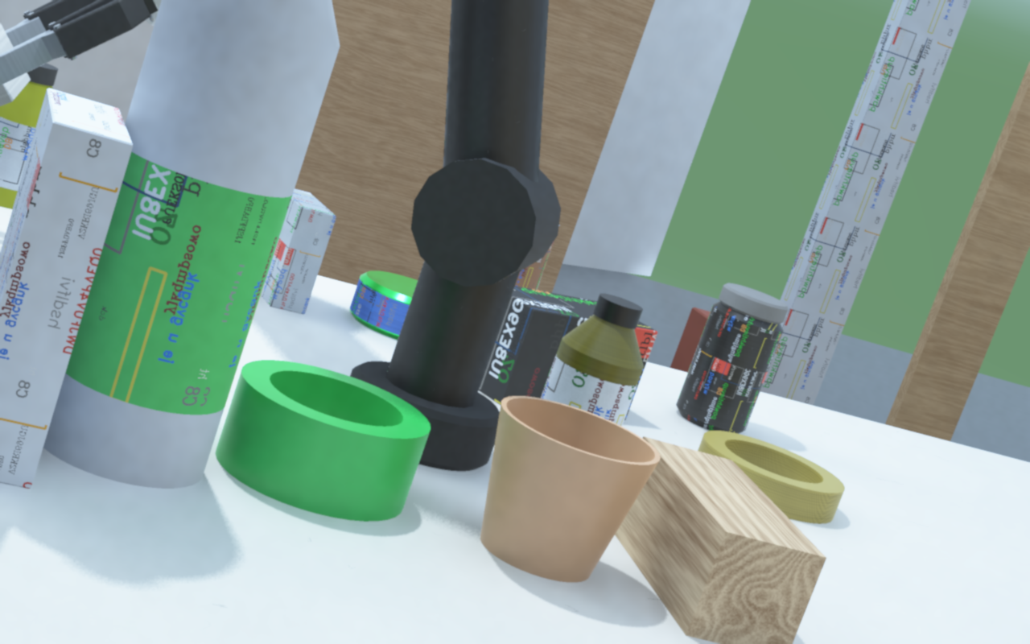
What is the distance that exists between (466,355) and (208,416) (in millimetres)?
224

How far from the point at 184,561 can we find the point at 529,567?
211mm

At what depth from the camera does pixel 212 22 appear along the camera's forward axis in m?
0.803

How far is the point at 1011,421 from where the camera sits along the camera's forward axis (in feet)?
19.750

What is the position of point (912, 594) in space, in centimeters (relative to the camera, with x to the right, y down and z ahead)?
(26.1, 17.8, 113.4)

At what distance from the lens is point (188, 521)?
0.828 m

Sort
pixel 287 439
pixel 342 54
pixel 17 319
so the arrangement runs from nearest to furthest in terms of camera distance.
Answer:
1. pixel 17 319
2. pixel 287 439
3. pixel 342 54

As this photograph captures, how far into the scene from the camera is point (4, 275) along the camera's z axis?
31.19 inches

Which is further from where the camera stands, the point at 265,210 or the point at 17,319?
the point at 265,210

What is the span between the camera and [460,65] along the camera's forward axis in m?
1.026

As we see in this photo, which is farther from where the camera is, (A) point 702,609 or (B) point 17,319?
(A) point 702,609

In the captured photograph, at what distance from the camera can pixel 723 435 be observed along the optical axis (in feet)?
4.225

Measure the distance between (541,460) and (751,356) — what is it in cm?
51.4

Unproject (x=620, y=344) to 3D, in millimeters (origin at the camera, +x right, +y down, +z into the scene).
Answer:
(67, 14, 1112)

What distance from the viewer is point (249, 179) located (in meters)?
0.824

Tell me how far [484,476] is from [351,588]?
25.8 centimetres

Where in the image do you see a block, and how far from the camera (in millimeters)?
[719,551], 900 millimeters

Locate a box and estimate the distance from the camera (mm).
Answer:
(52, 264), 773 mm

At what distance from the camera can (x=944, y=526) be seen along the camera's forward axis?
4.434 feet
